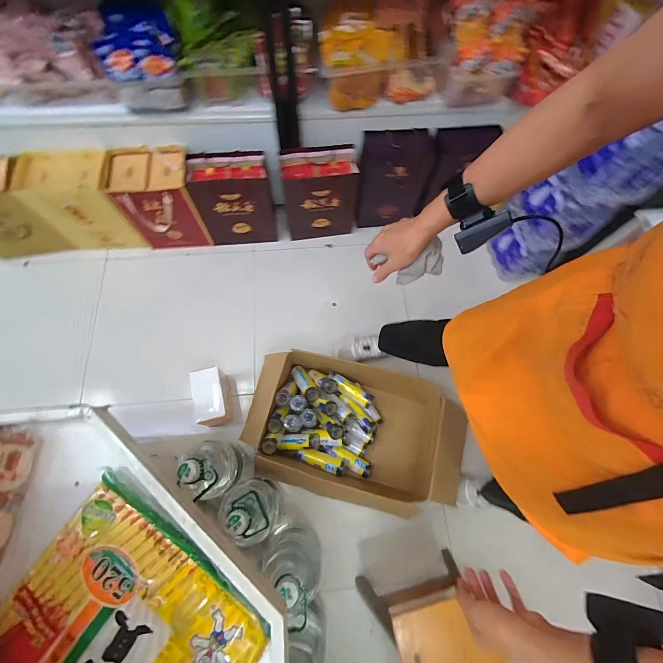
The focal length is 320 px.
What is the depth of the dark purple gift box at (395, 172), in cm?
126.5
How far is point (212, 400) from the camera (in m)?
1.02
